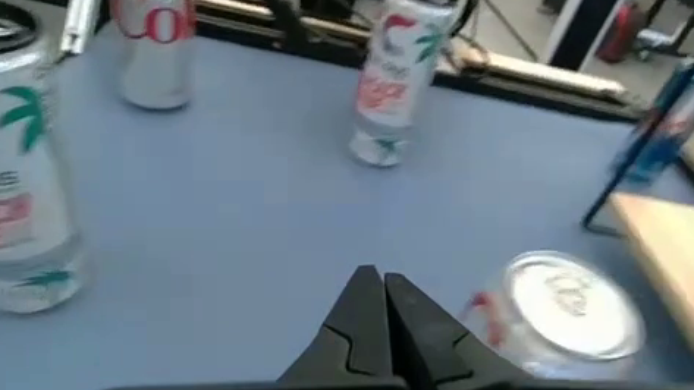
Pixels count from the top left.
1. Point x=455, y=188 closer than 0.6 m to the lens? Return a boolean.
true
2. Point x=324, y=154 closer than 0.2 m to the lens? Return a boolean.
false
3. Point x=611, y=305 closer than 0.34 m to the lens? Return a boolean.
true
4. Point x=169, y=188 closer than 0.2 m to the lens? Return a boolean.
false
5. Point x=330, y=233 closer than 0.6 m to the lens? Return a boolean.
true
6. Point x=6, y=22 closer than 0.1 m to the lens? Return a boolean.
false
